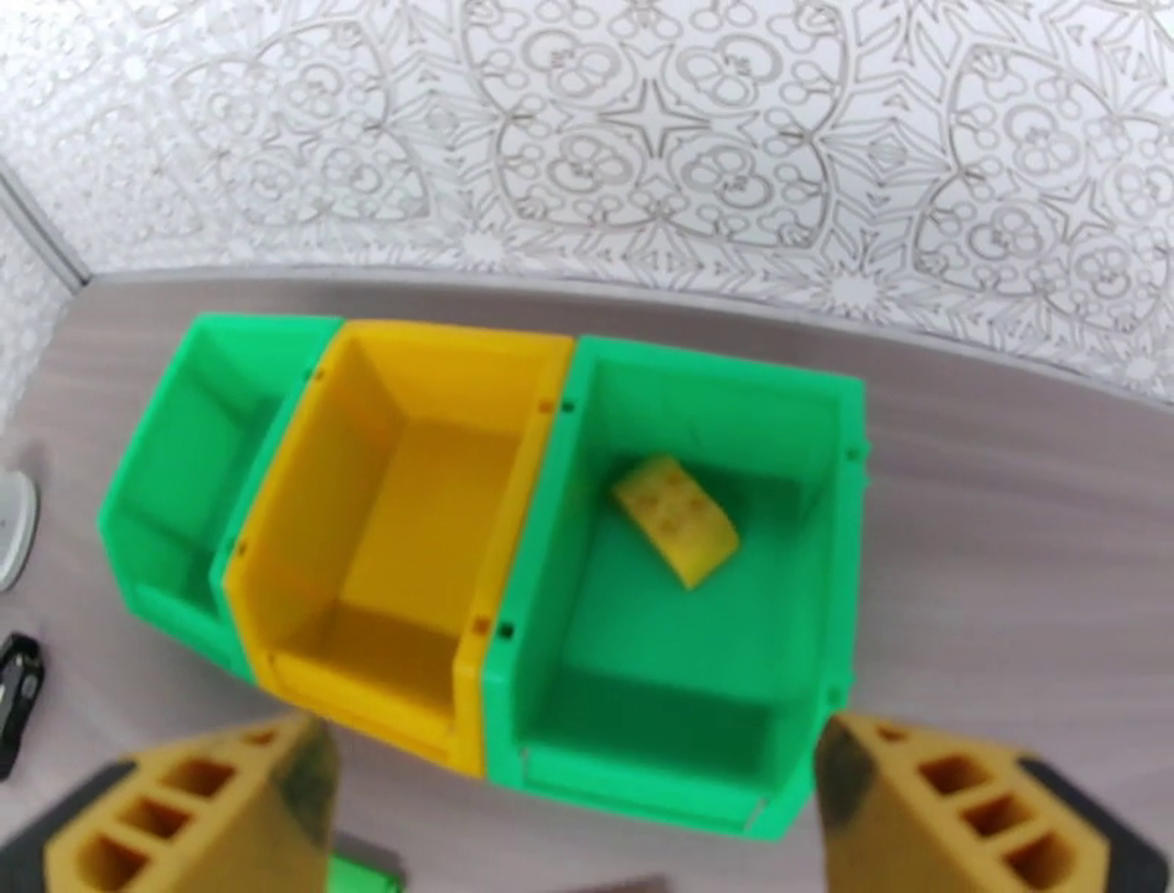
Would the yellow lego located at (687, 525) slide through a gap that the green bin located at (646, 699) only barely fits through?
yes

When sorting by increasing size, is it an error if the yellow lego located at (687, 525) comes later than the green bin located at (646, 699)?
yes

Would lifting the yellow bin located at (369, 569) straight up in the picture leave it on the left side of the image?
yes

